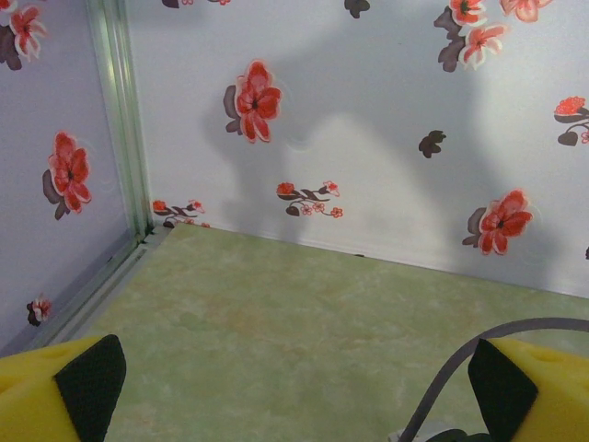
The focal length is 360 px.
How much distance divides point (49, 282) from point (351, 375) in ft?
1.397

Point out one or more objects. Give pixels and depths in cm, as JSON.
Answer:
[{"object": "flower-printed walls", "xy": [368, 92], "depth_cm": 50.4}, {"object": "corner post", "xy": [121, 110], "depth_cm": 55.6}, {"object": "pale green desk", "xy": [277, 314], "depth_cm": 50.9}]

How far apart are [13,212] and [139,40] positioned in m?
0.292

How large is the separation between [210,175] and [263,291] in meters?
0.220

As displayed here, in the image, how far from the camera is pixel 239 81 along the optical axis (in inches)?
20.77

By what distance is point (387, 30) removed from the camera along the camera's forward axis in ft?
1.512

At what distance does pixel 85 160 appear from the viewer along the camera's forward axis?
1.710 feet

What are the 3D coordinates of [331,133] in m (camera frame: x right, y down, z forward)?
(0.056, -0.131, 0.542)

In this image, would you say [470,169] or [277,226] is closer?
[470,169]

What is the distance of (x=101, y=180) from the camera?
1.853 ft

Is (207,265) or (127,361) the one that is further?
(207,265)

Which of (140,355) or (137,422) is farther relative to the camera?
(140,355)

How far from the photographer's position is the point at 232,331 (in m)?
0.477

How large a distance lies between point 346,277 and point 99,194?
1.359 ft

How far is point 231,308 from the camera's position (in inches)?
20.11

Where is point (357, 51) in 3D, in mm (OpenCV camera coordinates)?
(84, -226, 480)

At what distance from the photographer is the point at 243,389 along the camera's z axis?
411 mm

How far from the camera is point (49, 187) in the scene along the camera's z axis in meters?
0.466
